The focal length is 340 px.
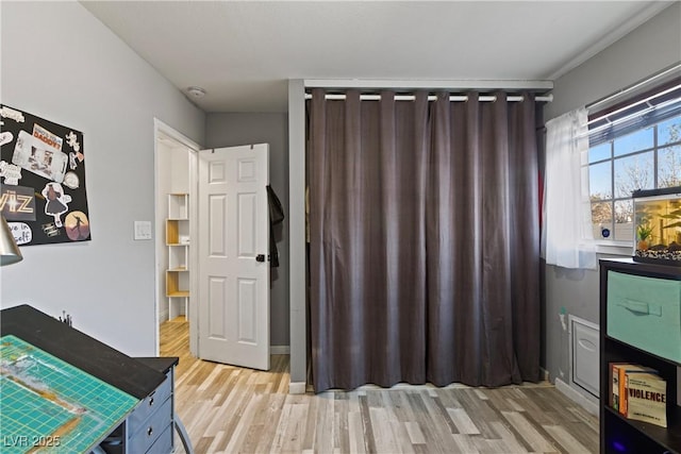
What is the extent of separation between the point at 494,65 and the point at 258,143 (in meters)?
2.31

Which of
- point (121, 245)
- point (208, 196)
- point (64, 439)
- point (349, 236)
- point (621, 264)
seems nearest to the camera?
point (64, 439)

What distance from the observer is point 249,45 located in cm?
219

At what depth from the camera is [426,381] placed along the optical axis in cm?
281

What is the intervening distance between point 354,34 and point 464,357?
2524 millimetres

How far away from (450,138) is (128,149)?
2.37 meters

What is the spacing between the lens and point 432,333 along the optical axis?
2748 millimetres

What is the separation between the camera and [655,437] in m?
1.52

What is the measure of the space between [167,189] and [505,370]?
4618 millimetres

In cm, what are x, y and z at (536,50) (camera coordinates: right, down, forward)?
(132, -119, 228)

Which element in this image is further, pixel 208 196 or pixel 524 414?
pixel 208 196

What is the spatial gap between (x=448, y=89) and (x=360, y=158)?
3.03ft

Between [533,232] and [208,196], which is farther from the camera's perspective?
[208,196]

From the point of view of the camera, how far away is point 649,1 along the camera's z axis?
1.79m

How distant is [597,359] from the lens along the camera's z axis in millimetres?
2307

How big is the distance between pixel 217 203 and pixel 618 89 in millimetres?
3214

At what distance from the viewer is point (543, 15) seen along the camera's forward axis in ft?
6.23

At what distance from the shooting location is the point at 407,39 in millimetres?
2135

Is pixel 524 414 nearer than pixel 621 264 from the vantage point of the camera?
No

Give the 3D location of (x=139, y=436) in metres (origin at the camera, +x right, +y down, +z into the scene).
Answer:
(-0.76, 0.80, 1.30)

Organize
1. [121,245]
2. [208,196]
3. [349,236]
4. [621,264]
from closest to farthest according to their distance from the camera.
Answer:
[621,264], [121,245], [349,236], [208,196]

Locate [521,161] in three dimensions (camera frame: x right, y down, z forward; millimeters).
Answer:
(1491, -542, 2793)

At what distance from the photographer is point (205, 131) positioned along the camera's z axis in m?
3.57
